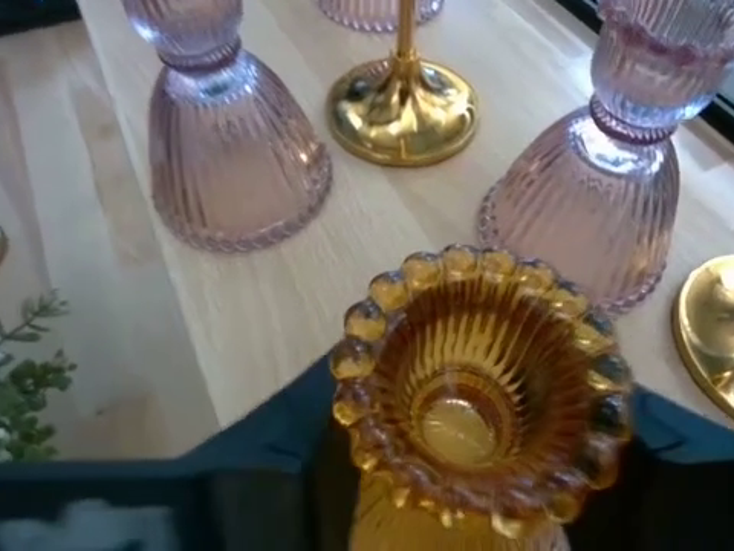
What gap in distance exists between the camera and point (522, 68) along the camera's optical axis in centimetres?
23.4

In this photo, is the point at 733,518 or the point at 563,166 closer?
the point at 733,518

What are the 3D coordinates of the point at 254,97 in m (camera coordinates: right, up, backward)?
(-0.036, 0.058, -0.163)

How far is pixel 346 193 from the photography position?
0.196 meters

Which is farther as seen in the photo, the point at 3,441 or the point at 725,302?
the point at 3,441

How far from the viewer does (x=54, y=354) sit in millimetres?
329

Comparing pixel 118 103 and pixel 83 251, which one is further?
pixel 83 251

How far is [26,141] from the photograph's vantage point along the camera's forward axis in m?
0.431

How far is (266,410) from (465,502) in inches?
1.18

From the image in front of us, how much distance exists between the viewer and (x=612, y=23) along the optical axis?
0.112m

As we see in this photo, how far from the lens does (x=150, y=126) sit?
17.4 cm

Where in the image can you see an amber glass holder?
(479,389)

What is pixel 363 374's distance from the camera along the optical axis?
6.5 centimetres

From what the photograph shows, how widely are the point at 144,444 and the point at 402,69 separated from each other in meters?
0.248

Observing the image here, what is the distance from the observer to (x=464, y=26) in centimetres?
25.4

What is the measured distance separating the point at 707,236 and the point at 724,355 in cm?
5.4

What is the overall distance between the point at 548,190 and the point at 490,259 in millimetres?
93

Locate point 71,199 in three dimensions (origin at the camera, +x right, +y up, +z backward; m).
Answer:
(-0.224, 0.058, -0.395)
